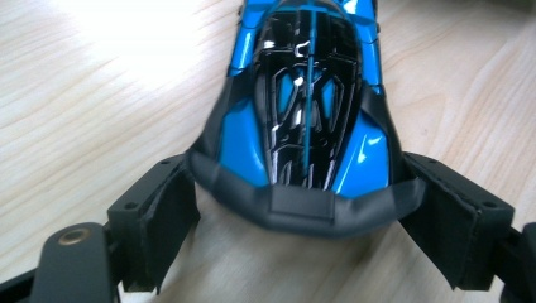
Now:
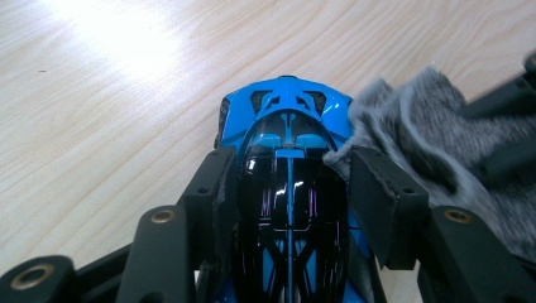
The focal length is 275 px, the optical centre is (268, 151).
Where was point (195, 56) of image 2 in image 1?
out of view
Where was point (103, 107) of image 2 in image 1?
out of view
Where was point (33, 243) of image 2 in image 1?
[53, 97]
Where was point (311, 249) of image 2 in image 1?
[331, 83]
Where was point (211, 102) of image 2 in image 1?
[231, 3]
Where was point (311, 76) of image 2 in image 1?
out of view
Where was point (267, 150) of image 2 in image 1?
[290, 13]
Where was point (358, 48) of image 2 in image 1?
out of view
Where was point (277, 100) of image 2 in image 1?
out of view
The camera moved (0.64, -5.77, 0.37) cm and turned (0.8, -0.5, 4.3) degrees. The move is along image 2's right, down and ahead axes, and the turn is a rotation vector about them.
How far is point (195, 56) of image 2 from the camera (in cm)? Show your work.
Match in image 1: out of view, so can't triangulate
Depth by eye ~ 18.6 cm
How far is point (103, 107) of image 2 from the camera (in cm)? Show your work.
Match in image 1: out of view, so can't triangulate
Depth by eye ~ 16.3 cm
